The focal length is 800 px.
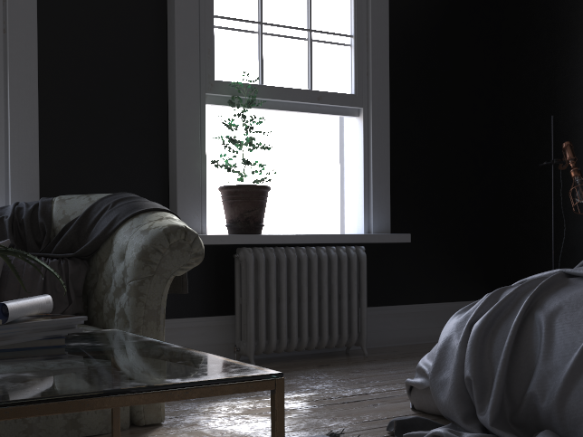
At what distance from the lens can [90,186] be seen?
208 inches

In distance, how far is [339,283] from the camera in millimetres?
5943

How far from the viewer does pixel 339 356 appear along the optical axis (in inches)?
236

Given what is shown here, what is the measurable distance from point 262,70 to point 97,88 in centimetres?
123

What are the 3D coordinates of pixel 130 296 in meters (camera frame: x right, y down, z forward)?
(-0.75, 0.36, 3.70)

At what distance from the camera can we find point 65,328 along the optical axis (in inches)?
88.7

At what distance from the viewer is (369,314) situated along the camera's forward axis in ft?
21.1

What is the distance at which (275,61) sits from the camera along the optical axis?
19.6 ft

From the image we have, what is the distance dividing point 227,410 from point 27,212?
5.03 ft

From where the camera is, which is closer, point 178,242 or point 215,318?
point 178,242

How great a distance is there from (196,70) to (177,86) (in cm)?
19

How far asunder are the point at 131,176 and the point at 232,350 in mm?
1435

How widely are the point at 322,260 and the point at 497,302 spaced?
7.45 ft

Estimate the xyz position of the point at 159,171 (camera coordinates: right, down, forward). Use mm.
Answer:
(-912, -325, 5541)

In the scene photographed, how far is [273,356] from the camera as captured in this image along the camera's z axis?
233 inches

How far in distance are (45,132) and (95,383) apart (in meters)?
3.80

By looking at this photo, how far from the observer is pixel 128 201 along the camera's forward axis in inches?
166

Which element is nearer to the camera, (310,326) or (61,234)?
(61,234)

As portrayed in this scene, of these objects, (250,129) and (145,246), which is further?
(250,129)

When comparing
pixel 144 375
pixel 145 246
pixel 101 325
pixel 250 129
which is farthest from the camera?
pixel 250 129

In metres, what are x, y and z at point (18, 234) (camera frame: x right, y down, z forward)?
(-1.48, 0.09, 4.29)

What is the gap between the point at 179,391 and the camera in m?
1.63

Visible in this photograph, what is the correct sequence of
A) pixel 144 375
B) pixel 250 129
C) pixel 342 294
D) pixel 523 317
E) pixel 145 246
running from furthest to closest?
1. pixel 342 294
2. pixel 250 129
3. pixel 145 246
4. pixel 523 317
5. pixel 144 375
